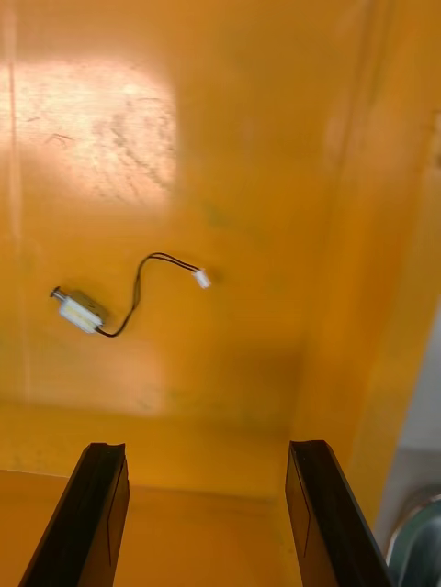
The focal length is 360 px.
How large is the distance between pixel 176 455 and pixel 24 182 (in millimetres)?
170

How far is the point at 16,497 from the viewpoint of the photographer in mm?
209

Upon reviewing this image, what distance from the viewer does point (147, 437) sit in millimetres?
210

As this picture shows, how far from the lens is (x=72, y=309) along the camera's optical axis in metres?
0.177

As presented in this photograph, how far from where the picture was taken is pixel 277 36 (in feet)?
0.487

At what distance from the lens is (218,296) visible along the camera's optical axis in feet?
0.601

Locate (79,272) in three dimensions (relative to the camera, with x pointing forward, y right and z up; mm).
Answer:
(182, -67, 6)

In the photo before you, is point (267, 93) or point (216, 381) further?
point (216, 381)

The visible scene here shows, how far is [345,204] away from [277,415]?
0.119 metres

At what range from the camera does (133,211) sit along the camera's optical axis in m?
0.172

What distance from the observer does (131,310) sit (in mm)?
187

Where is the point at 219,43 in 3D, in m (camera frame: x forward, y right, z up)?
(0.150, 0.003, 0.101)

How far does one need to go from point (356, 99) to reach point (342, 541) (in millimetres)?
160

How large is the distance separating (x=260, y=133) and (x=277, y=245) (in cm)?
5.1

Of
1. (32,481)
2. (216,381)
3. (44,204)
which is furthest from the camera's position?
(32,481)

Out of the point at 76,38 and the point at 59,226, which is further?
the point at 59,226

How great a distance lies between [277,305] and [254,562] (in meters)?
0.135

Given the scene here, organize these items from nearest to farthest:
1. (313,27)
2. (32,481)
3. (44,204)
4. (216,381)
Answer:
(313,27) < (44,204) < (216,381) < (32,481)

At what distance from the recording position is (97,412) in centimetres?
20.7

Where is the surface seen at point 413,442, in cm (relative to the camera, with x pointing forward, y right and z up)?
(20.6, 11.7, -9.1)

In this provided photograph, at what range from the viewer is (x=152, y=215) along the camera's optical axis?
172 millimetres

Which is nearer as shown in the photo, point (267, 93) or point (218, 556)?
point (267, 93)

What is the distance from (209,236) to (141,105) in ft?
0.213
